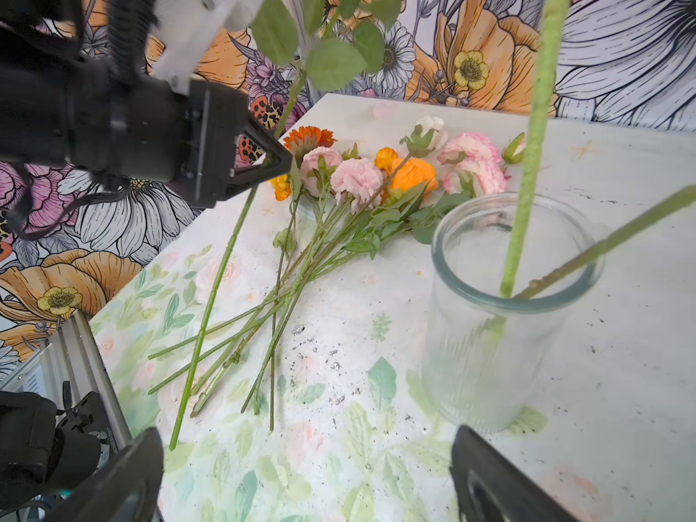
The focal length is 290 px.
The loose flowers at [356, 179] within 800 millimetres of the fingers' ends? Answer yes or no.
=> yes
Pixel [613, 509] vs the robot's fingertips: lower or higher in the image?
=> lower
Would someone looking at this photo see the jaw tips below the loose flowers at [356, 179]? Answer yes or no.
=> yes
